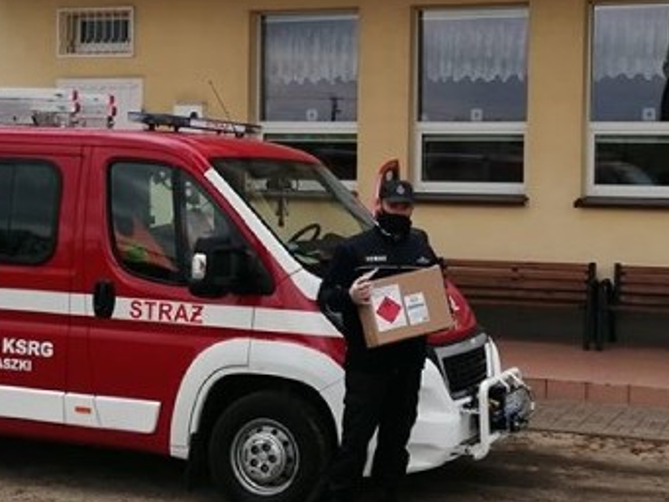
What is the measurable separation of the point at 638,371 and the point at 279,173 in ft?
14.8

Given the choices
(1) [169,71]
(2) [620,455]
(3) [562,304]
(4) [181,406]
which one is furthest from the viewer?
(1) [169,71]

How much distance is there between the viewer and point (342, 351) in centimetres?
697

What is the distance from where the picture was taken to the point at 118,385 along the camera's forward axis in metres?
7.56

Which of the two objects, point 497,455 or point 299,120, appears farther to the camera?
point 299,120

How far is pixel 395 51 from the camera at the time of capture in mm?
13497

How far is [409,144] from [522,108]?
1288 millimetres

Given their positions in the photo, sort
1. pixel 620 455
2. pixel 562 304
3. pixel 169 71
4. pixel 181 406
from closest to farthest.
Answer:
pixel 181 406, pixel 620 455, pixel 562 304, pixel 169 71

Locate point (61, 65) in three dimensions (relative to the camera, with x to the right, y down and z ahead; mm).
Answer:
(-3185, -2183, 15426)

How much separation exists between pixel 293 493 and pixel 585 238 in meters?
6.26

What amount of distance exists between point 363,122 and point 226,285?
678 centimetres

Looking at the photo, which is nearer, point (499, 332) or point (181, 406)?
point (181, 406)

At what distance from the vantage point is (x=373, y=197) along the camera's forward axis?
44.3 feet

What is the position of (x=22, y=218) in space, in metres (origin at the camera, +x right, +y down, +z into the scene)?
(-1.86, -0.20, 7.94)

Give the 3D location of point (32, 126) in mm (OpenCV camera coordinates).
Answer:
(-1889, -787, 8291)

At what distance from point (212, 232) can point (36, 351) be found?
4.32 feet

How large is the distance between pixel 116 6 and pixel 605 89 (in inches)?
230

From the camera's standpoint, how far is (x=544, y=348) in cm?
1247

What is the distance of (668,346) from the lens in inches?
484

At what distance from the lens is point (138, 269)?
7546 mm

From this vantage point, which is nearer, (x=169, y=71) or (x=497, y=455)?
(x=497, y=455)

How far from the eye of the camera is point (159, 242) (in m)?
7.55

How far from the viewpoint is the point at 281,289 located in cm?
716
